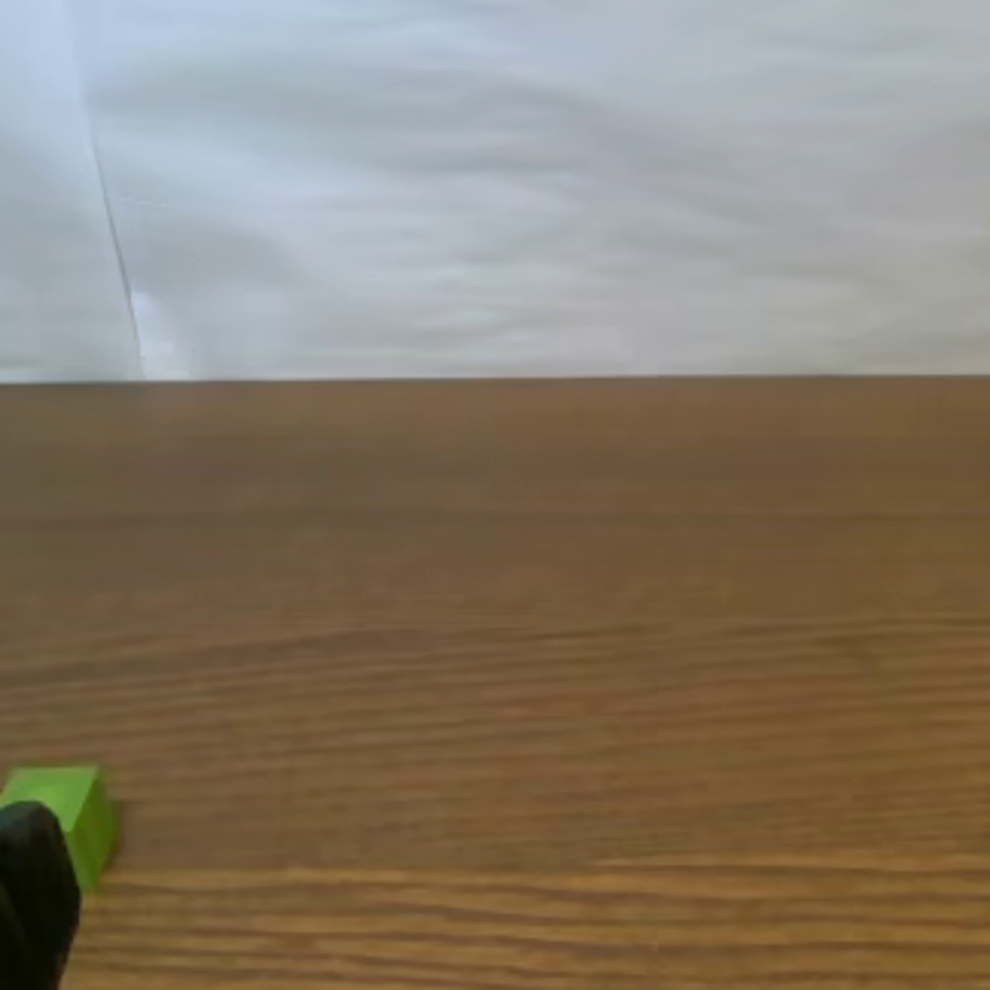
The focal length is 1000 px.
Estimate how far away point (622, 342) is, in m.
0.62
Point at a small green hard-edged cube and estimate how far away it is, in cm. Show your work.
Pixel: (83, 796)
Endpoints: (30, 768), (111, 850)
Span in pixels = sqrt((111 - 30)^2 + (850 - 768)^2) = 115 px
Real span ≈ 3.6 cm
Distance from the camera = focal length * real span / span in pixels = 1000 * 3.6 / 115 = 31.3 cm
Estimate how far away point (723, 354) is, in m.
0.63
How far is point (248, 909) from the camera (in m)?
0.30
